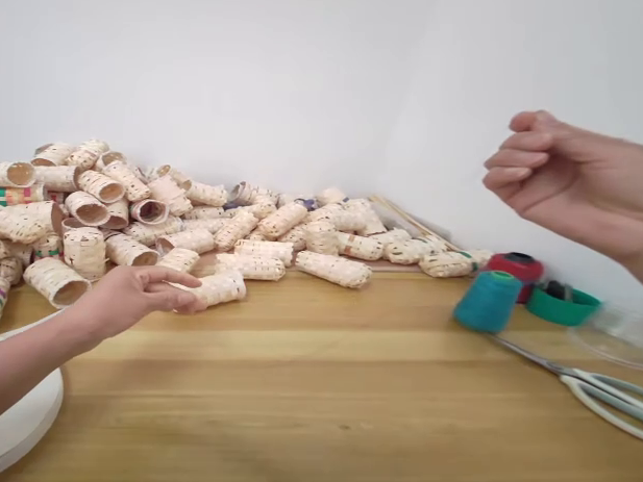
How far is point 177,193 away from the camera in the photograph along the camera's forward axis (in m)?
0.626

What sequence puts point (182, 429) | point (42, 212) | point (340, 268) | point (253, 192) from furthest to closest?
point (253, 192) → point (340, 268) → point (42, 212) → point (182, 429)

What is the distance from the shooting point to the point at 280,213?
2.231 ft

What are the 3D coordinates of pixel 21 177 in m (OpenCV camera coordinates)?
(-0.510, -0.138, 0.429)

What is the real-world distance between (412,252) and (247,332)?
41.2 cm

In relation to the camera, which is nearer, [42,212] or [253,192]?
[42,212]

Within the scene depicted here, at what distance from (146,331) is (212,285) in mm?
120

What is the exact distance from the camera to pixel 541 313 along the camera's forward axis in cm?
67.7

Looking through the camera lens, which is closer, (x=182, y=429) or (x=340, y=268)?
(x=182, y=429)

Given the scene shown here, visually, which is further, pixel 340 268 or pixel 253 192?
pixel 253 192

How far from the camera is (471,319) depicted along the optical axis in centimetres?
59.1

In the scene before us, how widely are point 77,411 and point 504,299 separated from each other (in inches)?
21.49

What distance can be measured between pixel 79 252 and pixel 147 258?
13.0 centimetres

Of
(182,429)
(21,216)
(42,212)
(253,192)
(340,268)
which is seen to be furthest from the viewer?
(253,192)

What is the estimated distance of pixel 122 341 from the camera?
37.5cm

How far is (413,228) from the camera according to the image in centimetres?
86.5

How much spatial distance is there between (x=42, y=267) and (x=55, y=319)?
0.278 meters

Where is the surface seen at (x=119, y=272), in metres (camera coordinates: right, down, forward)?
(-0.168, 0.041, 0.256)

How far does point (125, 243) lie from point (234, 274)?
199 mm

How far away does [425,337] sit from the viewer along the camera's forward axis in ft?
1.787

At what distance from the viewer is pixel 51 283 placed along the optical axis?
0.368m

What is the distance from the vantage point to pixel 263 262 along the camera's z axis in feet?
1.897

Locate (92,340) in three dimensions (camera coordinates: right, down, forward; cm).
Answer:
(-16.6, 10.4, 22.3)
